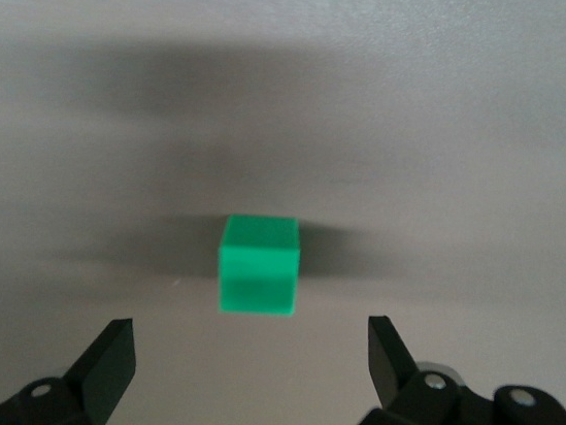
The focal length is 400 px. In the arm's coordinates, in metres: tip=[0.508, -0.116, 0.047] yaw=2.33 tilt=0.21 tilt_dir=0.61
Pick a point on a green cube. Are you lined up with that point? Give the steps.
Green cube: at (260, 247)
Where the gripper would land: (255, 288)
Error right in the image ≈ 0.002 m
Error up in the image ≈ 0.020 m
Image right, in the arm's axes = (cos(yaw), sin(yaw)) = (cos(2.33), sin(2.33)) = (-0.688, 0.725)
Image up, in the arm's axes = (-sin(yaw), cos(yaw)) = (-0.725, -0.688)
Move = error right · image right + error up · image up = 0.002 · (-0.688, 0.725) + 0.020 · (-0.725, -0.688) = (-0.016, -0.012) m
Target = tip + move = (0.508, -0.116) + (-0.016, -0.012) = (0.492, -0.128) m
Length of the move = √((-0.016)² + (-0.012)²) = 0.02000 m
Lined up (within 0.02 m)? 0.02000 ≥ 0.02, so no
